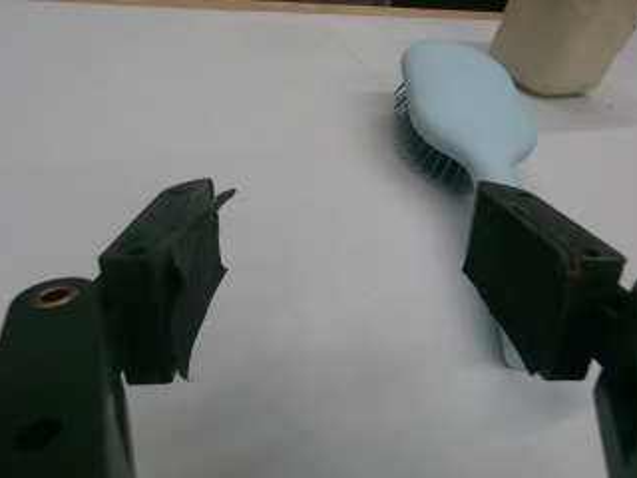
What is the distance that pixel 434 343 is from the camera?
0.526 ft

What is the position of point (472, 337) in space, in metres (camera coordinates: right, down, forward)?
(0.059, 0.038, 0.165)

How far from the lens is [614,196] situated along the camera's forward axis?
0.857 feet

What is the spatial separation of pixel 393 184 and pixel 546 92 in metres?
0.210

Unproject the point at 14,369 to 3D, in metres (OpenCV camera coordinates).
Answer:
(-0.040, 0.017, 0.057)

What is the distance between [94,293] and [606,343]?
90 mm

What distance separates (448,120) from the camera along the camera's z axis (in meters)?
0.219

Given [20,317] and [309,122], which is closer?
[20,317]

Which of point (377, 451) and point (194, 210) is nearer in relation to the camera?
point (194, 210)

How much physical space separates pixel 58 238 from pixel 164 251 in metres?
0.119

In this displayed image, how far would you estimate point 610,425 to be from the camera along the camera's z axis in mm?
71

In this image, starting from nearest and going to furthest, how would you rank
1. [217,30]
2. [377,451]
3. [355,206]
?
[377,451] < [355,206] < [217,30]

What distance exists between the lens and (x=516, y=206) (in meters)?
0.095

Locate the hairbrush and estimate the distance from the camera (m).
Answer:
[466,112], 0.223 m

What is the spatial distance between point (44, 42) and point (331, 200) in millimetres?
235

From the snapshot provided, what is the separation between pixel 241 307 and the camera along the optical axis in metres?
0.158

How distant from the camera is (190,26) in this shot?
0.351 meters

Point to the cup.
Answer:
(566, 40)

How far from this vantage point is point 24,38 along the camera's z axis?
0.289 metres
